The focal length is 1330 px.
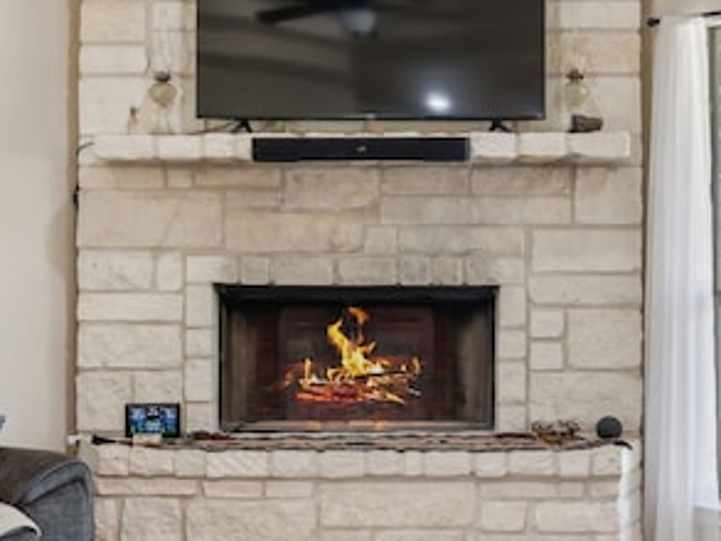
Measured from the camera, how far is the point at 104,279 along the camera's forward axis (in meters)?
4.99

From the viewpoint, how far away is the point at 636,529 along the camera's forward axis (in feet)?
16.2

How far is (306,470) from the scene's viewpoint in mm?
4711

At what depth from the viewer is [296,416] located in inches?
201

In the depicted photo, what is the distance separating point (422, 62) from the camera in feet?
15.9

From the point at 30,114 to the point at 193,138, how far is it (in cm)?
74

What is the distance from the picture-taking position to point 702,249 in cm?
489

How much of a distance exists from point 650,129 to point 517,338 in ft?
3.08

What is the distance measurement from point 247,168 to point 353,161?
0.51m

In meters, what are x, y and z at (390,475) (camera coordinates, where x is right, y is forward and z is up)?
(0.10, 4.72, -0.72)

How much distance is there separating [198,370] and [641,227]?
1750 mm

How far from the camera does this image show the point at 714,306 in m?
4.99

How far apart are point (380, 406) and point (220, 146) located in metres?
1.20

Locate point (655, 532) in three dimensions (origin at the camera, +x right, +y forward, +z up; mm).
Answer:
(1106, 5007, -980)

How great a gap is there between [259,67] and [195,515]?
1.63m

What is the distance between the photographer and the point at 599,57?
16.4 ft

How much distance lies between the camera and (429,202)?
499 cm

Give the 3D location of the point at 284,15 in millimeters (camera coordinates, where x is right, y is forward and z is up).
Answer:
(-280, 4866, 935)
